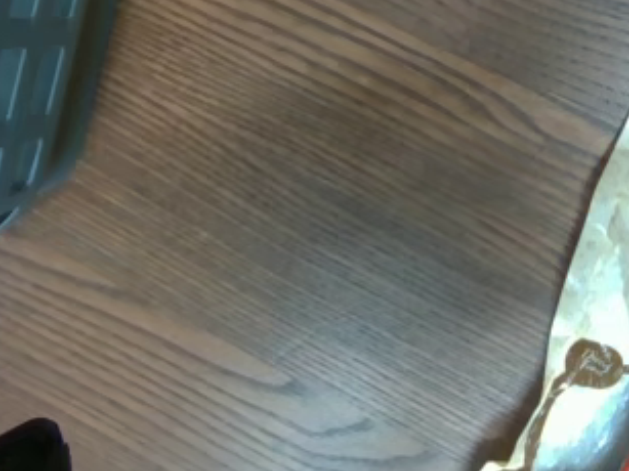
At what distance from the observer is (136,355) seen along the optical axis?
34.0 centimetres

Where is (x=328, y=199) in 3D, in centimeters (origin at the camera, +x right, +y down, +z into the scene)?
(0.7, -1.5, 28.7)

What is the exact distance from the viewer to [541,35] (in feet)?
0.80

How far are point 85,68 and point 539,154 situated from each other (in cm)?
19.0

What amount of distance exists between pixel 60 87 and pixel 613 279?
0.22m

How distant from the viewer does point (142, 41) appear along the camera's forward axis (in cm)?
29.7

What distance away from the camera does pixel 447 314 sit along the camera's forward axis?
282mm

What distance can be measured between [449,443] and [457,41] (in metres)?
0.17

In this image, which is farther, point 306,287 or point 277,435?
point 277,435

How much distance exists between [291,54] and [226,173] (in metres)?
0.06

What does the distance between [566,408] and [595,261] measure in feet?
0.21

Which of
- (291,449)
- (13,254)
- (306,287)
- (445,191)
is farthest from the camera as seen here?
(13,254)

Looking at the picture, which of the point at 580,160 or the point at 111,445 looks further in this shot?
the point at 111,445

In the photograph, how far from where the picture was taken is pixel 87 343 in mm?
347

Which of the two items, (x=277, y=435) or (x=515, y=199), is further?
(x=277, y=435)

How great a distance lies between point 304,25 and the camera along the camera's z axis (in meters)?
0.27

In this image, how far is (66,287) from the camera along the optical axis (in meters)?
0.34

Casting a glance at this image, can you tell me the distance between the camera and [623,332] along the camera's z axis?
0.813 ft

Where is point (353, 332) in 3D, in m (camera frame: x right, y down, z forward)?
(0.018, 0.043, 0.299)

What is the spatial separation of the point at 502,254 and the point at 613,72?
0.08 metres

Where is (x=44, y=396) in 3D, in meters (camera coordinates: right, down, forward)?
(-0.137, 0.083, 0.365)

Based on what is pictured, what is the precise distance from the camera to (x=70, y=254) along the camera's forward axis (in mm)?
338

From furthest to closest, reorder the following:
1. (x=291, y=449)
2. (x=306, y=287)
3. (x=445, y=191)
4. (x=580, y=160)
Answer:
(x=291, y=449), (x=306, y=287), (x=445, y=191), (x=580, y=160)
